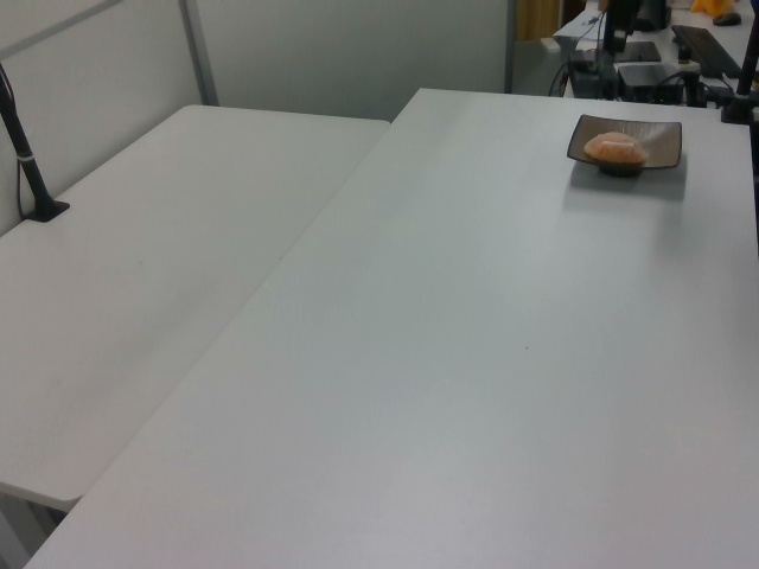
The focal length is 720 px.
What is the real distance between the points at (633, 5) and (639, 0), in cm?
4.0
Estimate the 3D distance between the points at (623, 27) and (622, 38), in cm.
1.8
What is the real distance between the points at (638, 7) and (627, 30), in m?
0.035
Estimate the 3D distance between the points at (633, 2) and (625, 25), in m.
0.034
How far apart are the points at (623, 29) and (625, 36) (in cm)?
1.3
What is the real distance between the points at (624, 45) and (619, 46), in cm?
0.9
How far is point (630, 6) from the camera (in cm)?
110.6
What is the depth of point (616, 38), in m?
1.155
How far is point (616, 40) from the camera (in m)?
1.157
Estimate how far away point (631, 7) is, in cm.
110.6
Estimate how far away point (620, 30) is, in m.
1.145
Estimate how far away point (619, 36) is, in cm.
115.0
